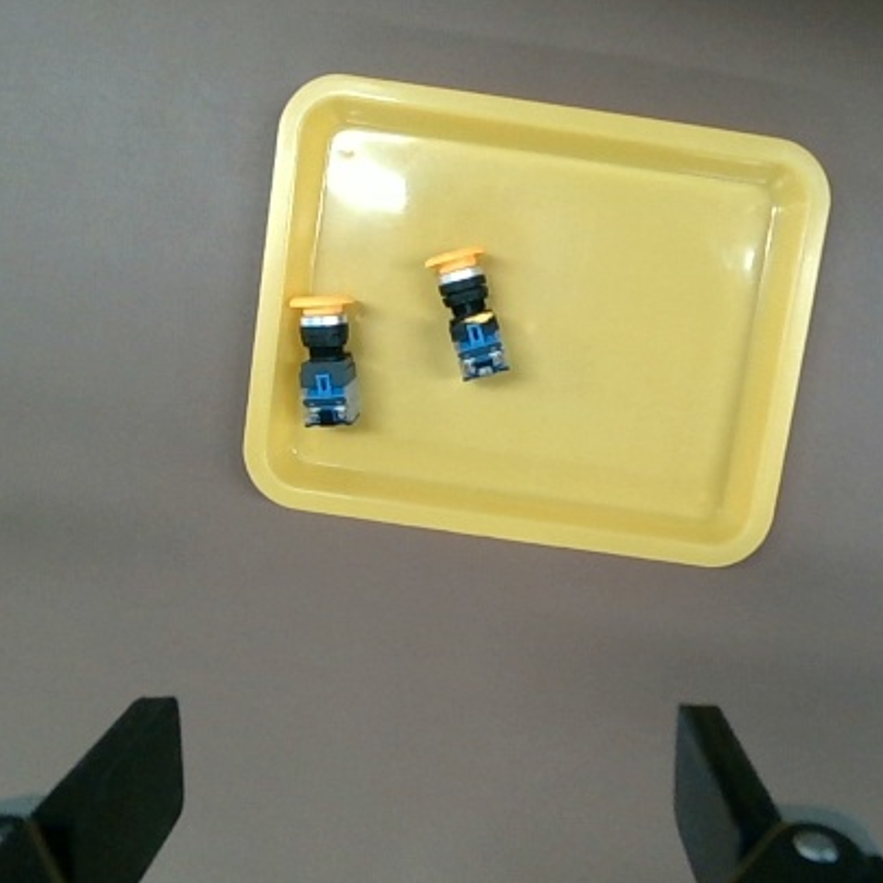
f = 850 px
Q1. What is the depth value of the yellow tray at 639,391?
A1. around 54.7 centimeters

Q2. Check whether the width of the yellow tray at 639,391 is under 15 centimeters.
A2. no

